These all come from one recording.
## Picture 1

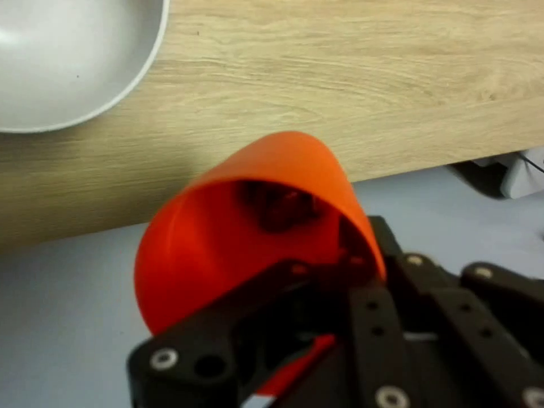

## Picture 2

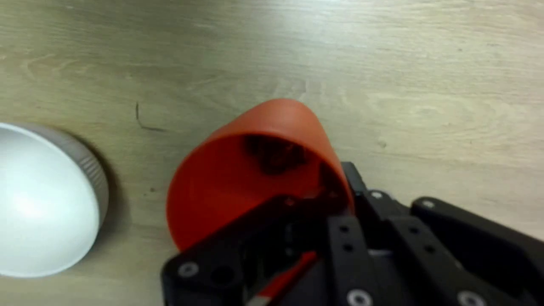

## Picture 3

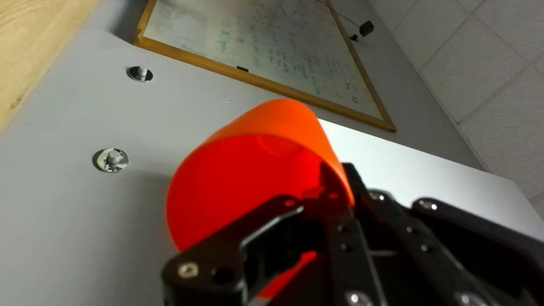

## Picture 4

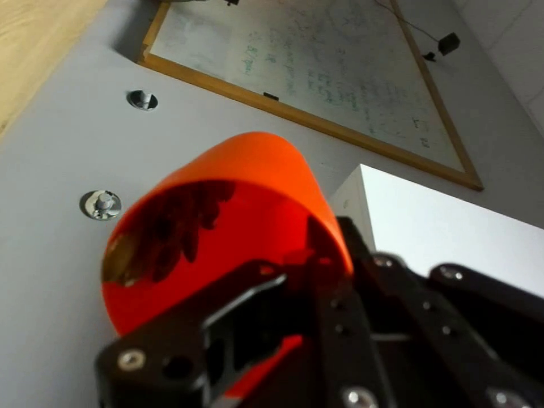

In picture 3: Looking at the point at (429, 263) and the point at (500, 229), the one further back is the point at (500, 229).
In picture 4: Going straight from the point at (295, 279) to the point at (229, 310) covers 30 mm.
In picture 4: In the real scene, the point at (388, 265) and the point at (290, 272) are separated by 29 mm, point to point.
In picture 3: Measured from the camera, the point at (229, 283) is 87 mm away.
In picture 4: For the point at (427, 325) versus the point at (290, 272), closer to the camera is the point at (427, 325).
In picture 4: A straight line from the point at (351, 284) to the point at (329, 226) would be 20 mm long.
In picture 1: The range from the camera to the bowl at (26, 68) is 246 mm.
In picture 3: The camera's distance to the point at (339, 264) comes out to 81 mm.
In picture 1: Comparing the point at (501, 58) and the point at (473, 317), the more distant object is the point at (501, 58).
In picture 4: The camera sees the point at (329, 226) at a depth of 129 mm.
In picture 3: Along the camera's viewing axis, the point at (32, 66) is 354 mm out.
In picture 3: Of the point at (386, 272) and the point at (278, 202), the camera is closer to the point at (386, 272).
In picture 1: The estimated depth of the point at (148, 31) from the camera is 239 mm.
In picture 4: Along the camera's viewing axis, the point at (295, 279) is 126 mm out.
